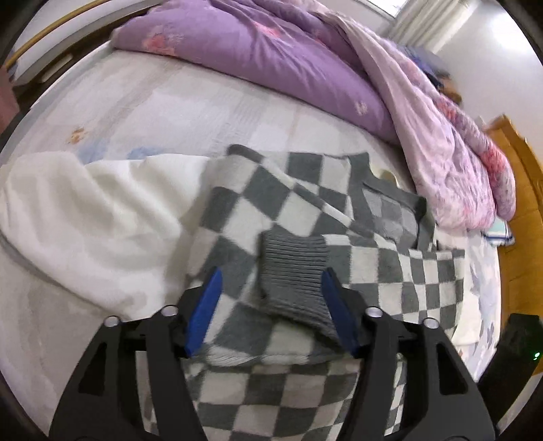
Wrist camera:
* **pixel (105, 156) distance to camera (mm):** 223
* **measured distance the bed at (163, 112) to pixel (139, 61) (mm):** 236
* **pixel (120, 201) ↔ pixel (374, 63) distance (mm):** 652
* **camera depth of the bed at (163, 112) (mm):** 281
